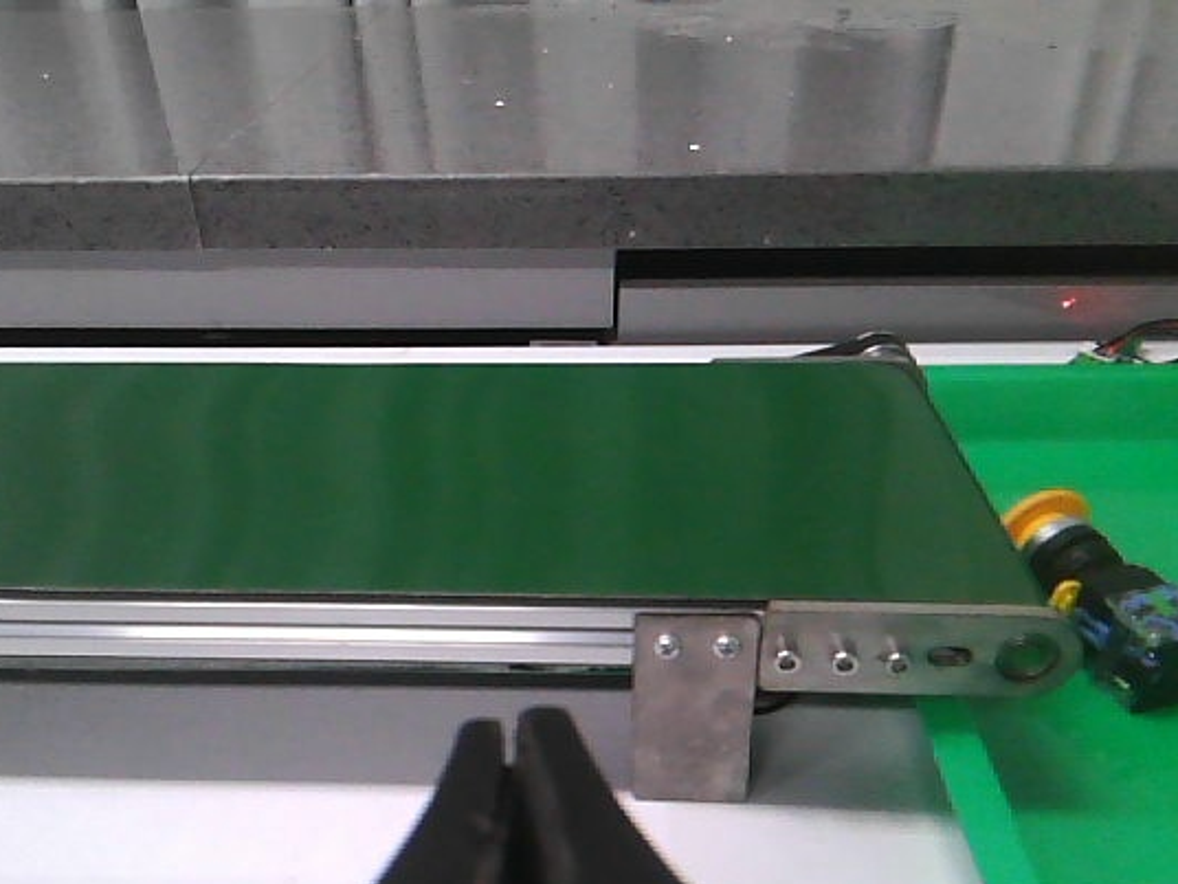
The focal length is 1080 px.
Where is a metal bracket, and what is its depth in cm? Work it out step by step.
Location: (699, 704)
Endpoints: (631, 704), (754, 709)
Size in the image = √((754 - 631)² + (709 - 704)²) = 123 px
True size ≈ 3.4 cm
Depth = focal length × true size / size in the image = 1080 × 3.4 / 123 = 29.9 cm
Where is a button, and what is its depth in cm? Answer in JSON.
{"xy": [1106, 597], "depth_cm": 34.7}
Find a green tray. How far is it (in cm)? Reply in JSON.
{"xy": [1095, 882], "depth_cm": 29.1}
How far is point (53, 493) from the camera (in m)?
0.347
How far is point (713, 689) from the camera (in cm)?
30.0
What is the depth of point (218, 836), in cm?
31.7
